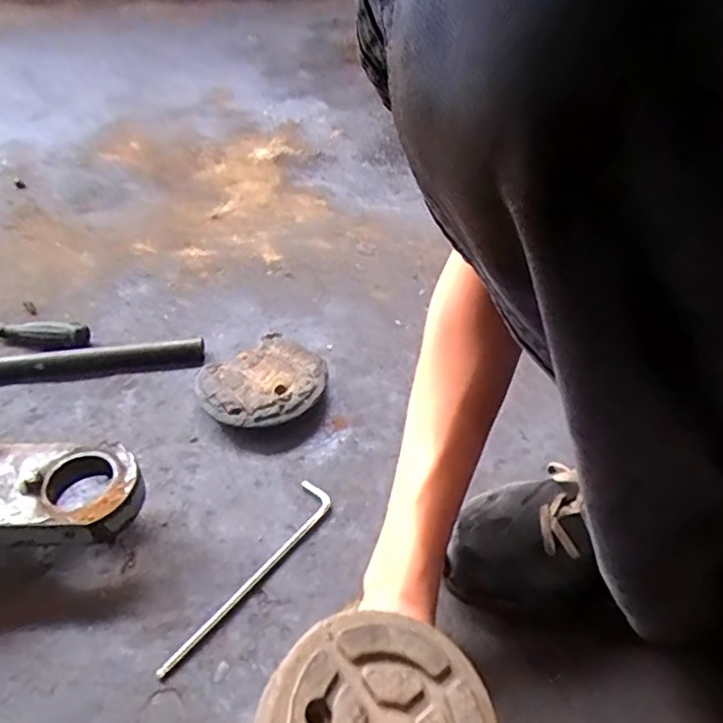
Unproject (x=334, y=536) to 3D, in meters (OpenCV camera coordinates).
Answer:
(-0.022, 0.144, 0.503)

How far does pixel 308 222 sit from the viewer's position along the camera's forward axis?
0.935m

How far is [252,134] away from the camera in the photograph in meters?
1.197

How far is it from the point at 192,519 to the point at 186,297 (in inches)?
13.55

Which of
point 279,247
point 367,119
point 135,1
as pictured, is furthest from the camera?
point 135,1

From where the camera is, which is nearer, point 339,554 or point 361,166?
point 339,554

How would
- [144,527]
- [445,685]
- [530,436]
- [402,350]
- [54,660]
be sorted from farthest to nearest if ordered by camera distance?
1. [402,350]
2. [530,436]
3. [144,527]
4. [54,660]
5. [445,685]

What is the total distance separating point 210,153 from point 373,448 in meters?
0.794

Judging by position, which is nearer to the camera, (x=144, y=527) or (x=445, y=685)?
(x=445, y=685)

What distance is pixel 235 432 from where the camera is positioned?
58.4 centimetres

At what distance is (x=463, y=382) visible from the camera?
0.398 meters

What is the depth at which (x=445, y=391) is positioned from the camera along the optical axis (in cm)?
40.3

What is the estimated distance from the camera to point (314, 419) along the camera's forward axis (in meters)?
0.606

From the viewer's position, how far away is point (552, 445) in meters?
0.568

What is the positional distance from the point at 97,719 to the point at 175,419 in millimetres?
277

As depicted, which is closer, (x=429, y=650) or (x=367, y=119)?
(x=429, y=650)

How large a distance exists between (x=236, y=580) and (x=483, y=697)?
0.234m

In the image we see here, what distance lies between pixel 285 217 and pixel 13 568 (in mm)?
619

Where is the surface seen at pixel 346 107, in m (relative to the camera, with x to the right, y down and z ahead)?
(-0.032, -0.528, 1.270)

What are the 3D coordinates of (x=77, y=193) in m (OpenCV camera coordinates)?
(-0.462, -0.273, 0.991)

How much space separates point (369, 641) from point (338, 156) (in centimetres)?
95.5

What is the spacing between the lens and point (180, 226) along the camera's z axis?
36.66 inches

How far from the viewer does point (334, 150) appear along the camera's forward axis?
1130 millimetres
